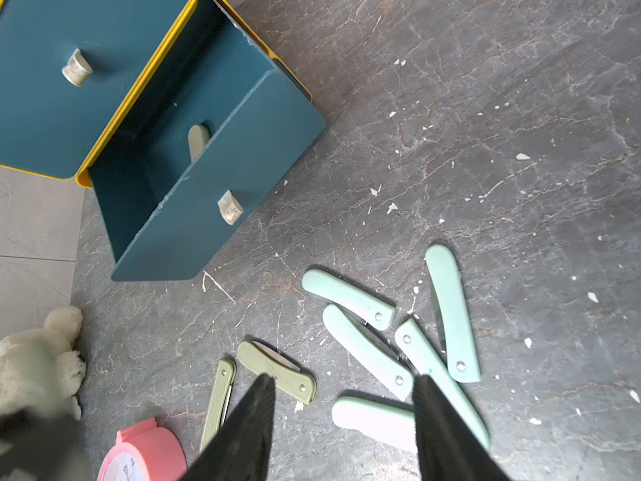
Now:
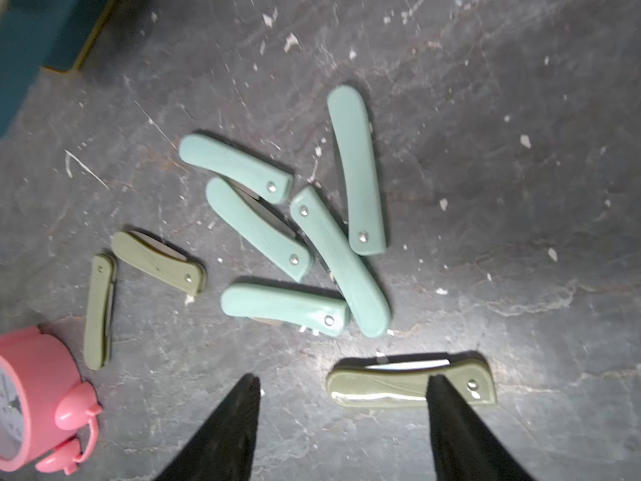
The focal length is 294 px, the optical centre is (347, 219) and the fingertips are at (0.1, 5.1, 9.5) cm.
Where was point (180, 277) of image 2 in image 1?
[296, 386]
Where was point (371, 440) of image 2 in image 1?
out of view
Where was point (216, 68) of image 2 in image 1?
[332, 221]
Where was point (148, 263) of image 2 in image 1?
[267, 370]
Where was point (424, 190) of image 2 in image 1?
[510, 329]
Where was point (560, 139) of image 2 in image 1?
[622, 298]
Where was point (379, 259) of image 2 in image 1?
[474, 386]
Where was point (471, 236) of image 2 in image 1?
[557, 373]
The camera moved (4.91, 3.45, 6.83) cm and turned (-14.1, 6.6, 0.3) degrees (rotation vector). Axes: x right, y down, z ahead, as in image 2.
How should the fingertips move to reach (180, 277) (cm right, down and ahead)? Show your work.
Match in image 1: (296, 386)
Lens distortion: small
Without the rotation = (296, 386) rotated by (14.1, -6.6, -0.3) degrees = (268, 304)
Shift in x = 268 − 180 = 88 px
Pixels from centre = 268 − 347 = -79 px
Depth = (focal length × move right − pixels from centre × move ahead) / shift = (294 × 4.91 − (-79) × 6.83) / 88 = (1443.54 − (-539.57)) / 88 = 1983.11 / 88 = 22.5 cm
Right of the camera ≈ -12.7 cm
Down from the camera ≈ 4.1 cm
Offset = (right, down, depth) − fingertips = (-12.7, 4.1, 22.5) − (0.1, 5.1, 9.5) = (-12.8, -1.0, 13.0) cm
Would the fingertips close on that exact spot? no
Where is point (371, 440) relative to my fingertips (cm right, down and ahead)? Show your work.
Match in image 1: out of view, so can't triangulate
Depth by eye ≈ 19.0 cm
Right of the camera ≈ 1.6 cm
Down from the camera ≈ 13.3 cm
Offset = (right, down, depth) − fingertips = (1.6, 13.3, 19.0) − (0.1, 5.1, 9.5) = (1.5, 8.2, 9.5) cm
Would the fingertips close on that exact spot? no
